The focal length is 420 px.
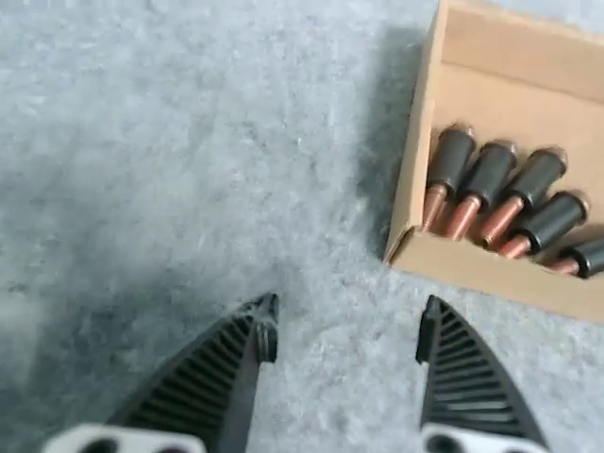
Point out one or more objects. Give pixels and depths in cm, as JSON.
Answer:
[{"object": "box", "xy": [510, 98], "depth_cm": 26.5}]

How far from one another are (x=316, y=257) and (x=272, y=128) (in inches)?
3.13

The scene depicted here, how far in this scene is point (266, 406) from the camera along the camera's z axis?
0.557 ft

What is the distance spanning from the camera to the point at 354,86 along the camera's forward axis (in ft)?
0.844

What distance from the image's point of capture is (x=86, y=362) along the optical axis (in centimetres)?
16.9

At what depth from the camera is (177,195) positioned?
20.8 cm

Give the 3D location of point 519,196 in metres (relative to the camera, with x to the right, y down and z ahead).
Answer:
(0.105, -0.015, 0.217)

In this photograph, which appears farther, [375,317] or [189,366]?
[375,317]

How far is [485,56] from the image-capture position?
0.263 meters

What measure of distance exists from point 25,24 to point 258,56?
135 millimetres

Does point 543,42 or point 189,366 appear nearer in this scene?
point 189,366

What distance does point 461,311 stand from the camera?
0.200 m

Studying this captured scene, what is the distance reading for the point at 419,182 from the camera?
0.182 m

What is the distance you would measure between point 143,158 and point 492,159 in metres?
0.179

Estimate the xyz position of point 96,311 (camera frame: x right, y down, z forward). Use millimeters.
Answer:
(-90, 36, 179)

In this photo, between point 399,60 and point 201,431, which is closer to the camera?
point 201,431

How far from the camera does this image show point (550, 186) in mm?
222

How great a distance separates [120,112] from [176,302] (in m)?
0.111
